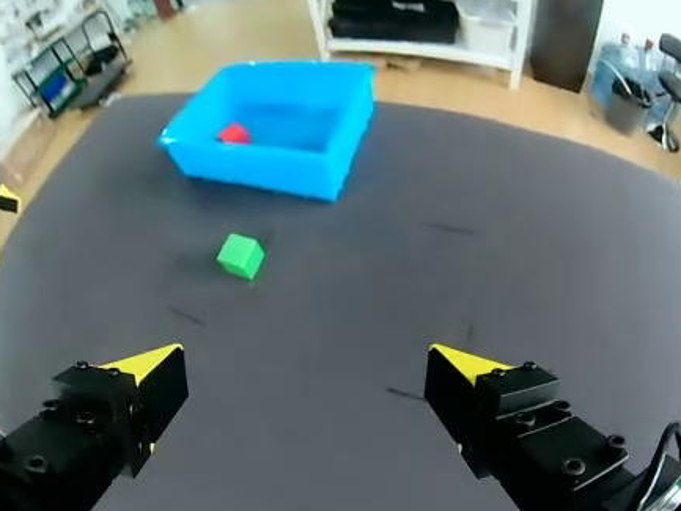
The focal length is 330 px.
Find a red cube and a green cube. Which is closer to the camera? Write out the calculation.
Red cube: pixel (235, 132), depth ≈ 39.9 cm
Green cube: pixel (242, 255), depth ≈ 30.6 cm
Compare the depths: 30.6 < 39.9
Answer: green cube
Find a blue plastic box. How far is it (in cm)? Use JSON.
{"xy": [305, 112], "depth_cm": 44.0}
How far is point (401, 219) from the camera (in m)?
0.326
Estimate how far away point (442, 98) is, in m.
1.466
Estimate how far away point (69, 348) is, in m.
0.316
